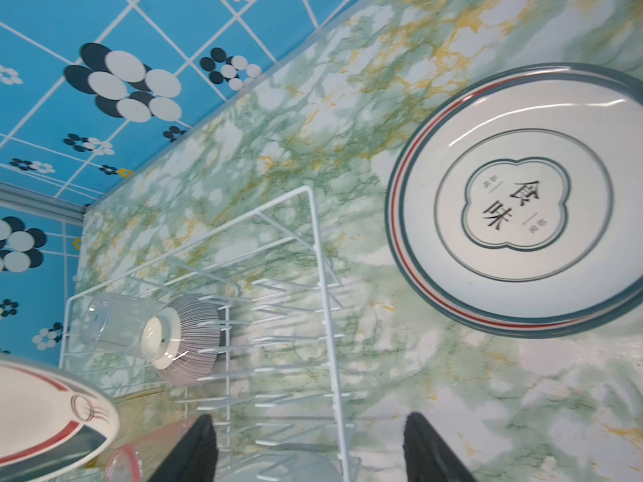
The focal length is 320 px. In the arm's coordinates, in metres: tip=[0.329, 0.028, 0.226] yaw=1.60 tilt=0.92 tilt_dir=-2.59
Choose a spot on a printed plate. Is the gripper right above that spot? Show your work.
Printed plate: pixel (541, 204)
Where the gripper would land: (447, 378)
Offset right in the image ≈ 0.087 m
Offset up in the image ≈ 0.120 m
Image right, in the arm's axes = (cos(yaw), sin(yaw)) = (cos(1.60), sin(1.60)) = (-0.029, 1.000)
Image up, in the arm's axes = (-sin(yaw), cos(yaw)) = (-1.000, -0.029)
Move = offset right · image right + offset up · image up = 0.087 · (-0.029, 1.000) + 0.120 · (-1.000, -0.029) = (-0.123, 0.084) m
Goal = tip + move = (0.329, 0.028) + (-0.123, 0.084) = (0.206, 0.112) m
Length of the move = √((-0.123)² + 0.084²) = 0.149 m
Lined up (within 0.02 m)? 0.149 ≥ 0.02, so no
